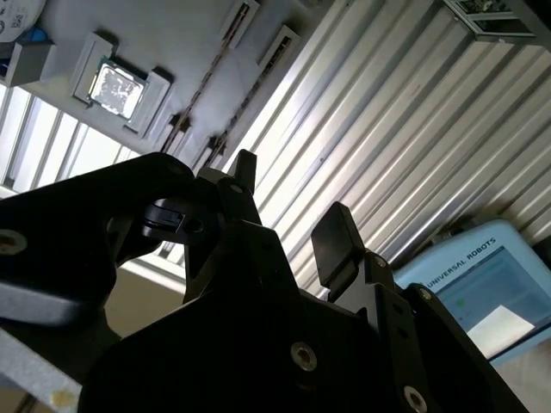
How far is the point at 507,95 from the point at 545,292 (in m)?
0.222

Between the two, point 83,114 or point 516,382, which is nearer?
point 83,114

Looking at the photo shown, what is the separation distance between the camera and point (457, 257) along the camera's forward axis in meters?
0.337

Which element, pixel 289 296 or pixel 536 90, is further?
pixel 536 90

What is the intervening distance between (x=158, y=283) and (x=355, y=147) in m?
0.264

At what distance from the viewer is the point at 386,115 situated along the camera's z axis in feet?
0.997

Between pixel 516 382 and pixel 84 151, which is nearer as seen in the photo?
pixel 84 151

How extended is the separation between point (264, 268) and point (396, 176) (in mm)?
284

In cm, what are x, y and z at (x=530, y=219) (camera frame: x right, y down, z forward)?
(28.0, 1.5, 36.8)

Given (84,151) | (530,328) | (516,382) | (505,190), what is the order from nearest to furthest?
(84,151)
(505,190)
(530,328)
(516,382)

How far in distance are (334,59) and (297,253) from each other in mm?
198

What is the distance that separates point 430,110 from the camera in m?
0.303

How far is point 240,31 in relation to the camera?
0.807ft

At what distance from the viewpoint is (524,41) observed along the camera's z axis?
0.233 m

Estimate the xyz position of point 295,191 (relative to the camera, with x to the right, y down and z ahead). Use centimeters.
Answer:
(2.1, -1.4, 33.7)

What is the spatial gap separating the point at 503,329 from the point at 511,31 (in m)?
0.332

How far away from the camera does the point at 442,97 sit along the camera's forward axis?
29.8 cm

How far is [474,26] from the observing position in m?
0.258

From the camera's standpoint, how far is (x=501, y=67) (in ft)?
0.945

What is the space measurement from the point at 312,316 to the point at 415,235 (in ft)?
1.050

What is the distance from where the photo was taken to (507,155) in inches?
12.86

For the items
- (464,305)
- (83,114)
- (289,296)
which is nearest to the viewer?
(289,296)

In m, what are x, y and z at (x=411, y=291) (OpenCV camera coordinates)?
(0.046, 0.029, 0.113)
